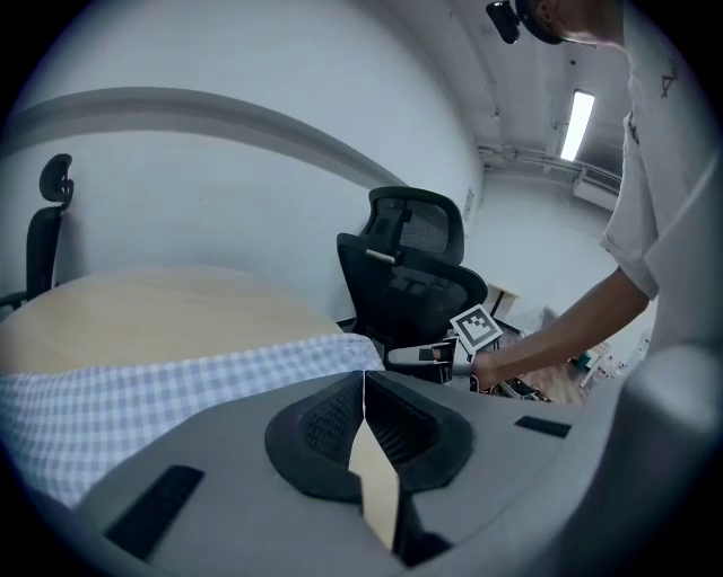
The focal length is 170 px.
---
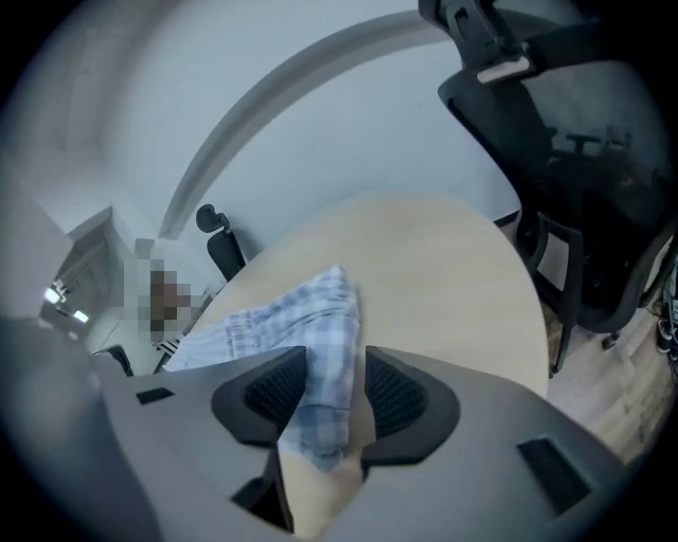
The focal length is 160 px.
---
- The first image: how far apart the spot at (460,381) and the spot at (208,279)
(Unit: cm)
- 68.9 cm
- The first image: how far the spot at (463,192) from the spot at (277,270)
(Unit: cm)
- 282.3 cm
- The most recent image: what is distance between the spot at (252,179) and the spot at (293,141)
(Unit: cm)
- 36.7 cm
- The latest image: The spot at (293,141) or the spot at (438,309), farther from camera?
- the spot at (293,141)
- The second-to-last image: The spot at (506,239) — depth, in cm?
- 264.0 cm
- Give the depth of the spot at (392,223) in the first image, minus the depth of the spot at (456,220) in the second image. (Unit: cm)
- 22.9 cm
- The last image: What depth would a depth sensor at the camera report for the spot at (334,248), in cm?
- 31.8 cm
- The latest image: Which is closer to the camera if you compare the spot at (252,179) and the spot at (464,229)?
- the spot at (464,229)
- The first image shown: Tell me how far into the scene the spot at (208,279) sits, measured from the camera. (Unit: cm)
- 43.0 cm
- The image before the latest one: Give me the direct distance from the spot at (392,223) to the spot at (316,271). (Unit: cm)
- 94.5 cm
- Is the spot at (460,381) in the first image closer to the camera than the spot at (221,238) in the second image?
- yes
